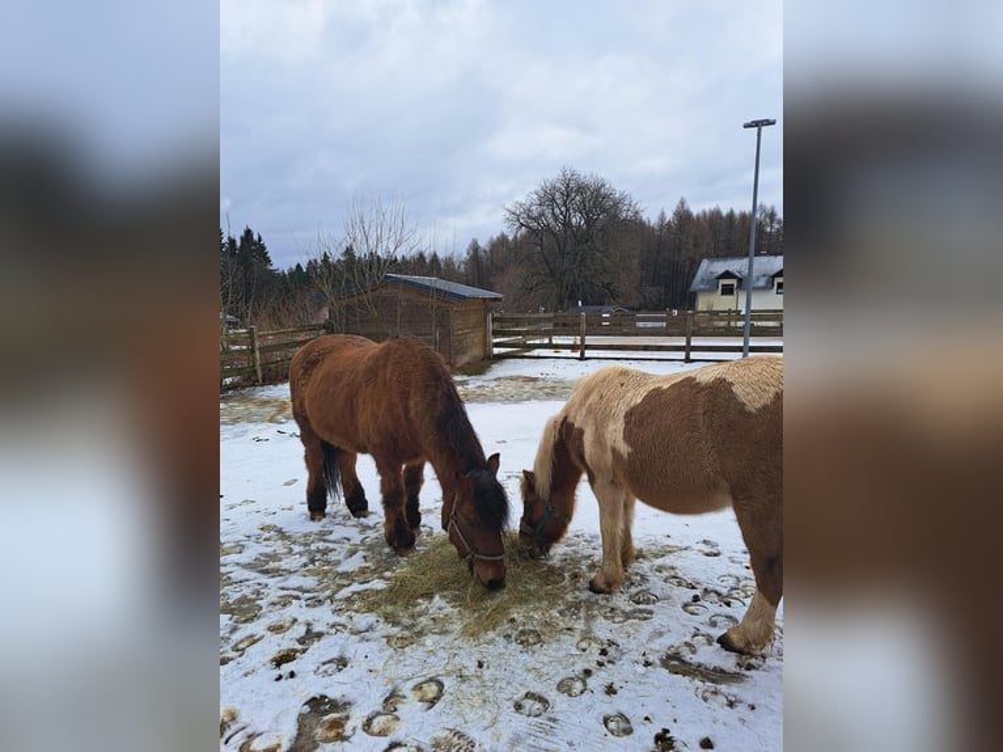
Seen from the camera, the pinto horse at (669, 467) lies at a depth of 8.6 ft.
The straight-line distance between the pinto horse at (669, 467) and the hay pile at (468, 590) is 4.0 ft.
